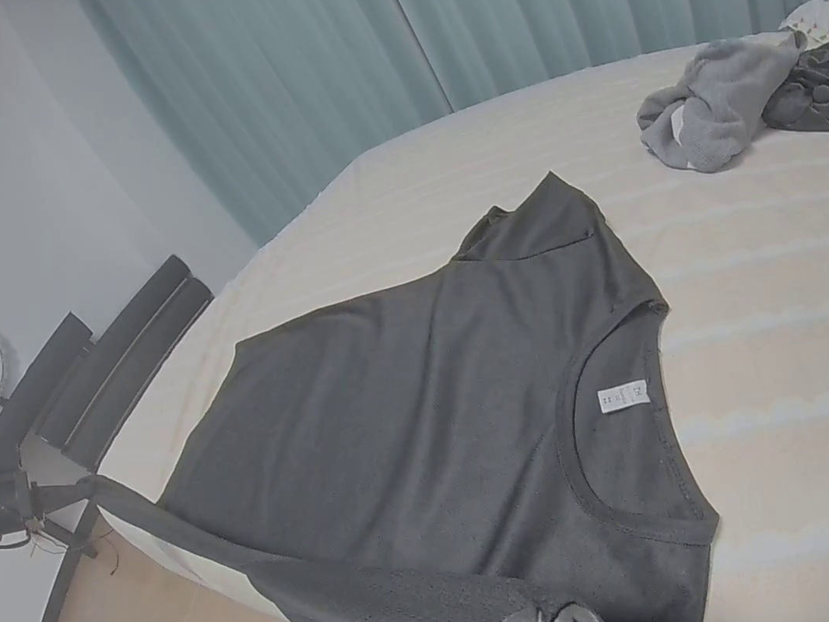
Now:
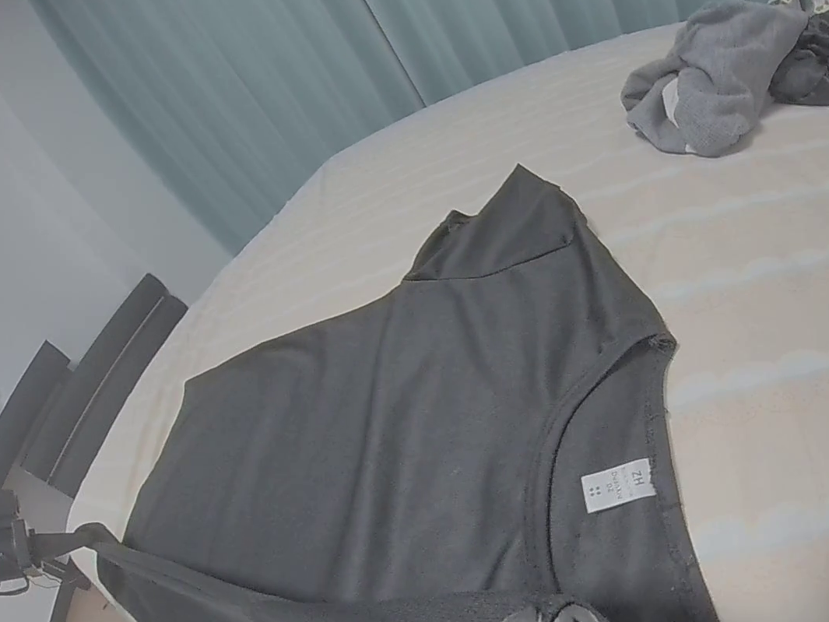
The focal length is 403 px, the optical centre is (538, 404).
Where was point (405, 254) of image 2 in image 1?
[452, 240]
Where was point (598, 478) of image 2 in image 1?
[609, 392]
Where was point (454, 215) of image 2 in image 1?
[494, 210]
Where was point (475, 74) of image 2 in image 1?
[502, 81]
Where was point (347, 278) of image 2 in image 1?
[395, 259]
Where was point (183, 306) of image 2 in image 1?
[207, 288]
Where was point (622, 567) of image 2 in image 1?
[627, 447]
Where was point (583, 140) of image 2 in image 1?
[603, 153]
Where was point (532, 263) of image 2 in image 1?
[560, 250]
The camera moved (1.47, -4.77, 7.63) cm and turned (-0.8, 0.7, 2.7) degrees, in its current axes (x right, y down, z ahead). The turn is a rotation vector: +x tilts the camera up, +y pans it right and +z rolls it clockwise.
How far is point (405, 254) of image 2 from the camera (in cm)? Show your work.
Same point in image 1: (452, 240)
Lens distortion: too large to triangulate
Depth by eye ~ 41.6 cm
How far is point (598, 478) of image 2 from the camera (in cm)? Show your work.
Same point in image 1: (609, 392)
Lens distortion: small
Corrected for the turn = (609, 392) rotated by (0.8, -0.7, -2.7) degrees = (603, 383)
Shift in y = 383 - 478 = -95 px
Pixels from centre = 383 - 404 = -21 px
Depth = (focal length * move down - pixels from centre * move ahead) / shift = (403 * (-4.77) - (-21) * 7.63) / (-95) = (-1922.31 - (-160.23)) / (-95) = -1762.08 / (-95) = 18.5 cm
